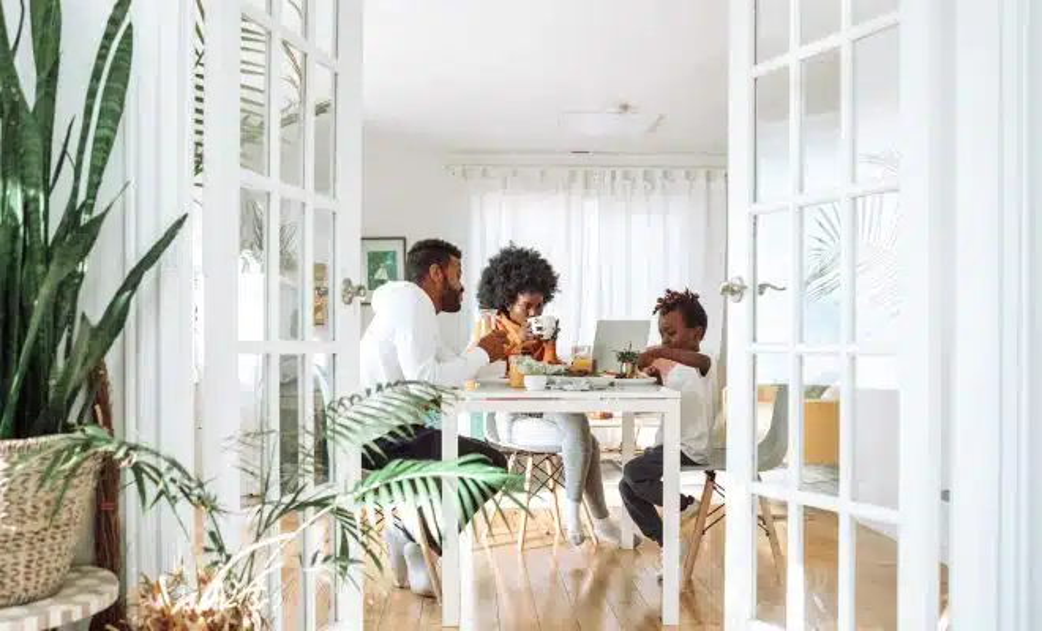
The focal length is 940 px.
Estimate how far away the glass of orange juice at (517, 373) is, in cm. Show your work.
Opposite edges: (516, 354), (516, 388)
Physical size ≈ 12.5 cm
Size in pixels = 388 − 354 = 34 px
Distance = focal length × physical size ÷ size in pixels = 940 × 12.5 ÷ 34 = 345.6 cm
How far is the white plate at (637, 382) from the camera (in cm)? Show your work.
Opposite edges: (615, 383), (657, 382)
Physical size ≈ 16.1 cm
Size in pixels = √((657 − 615)² + (383 − 382)²) = 42 px
Distance = focal length × physical size ÷ size in pixels = 940 × 16.1 ÷ 42 = 360.3 cm
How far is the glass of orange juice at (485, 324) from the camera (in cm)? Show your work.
Opposite edges: (487, 309), (474, 343)
Physical size ≈ 19.3 cm
Size in pixels = √((487 − 474)² + (343 − 309)²) = 36 px
Distance = focal length × physical size ÷ size in pixels = 940 × 19.3 ÷ 36 = 503.9 cm
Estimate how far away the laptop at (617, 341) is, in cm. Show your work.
Opposite edges: (592, 346), (647, 346)
Physical size ≈ 28.0 cm
Size in pixels = 647 − 592 = 55 px
Distance = focal length × physical size ÷ size in pixels = 940 × 28.0 ÷ 55 = 478.5 cm
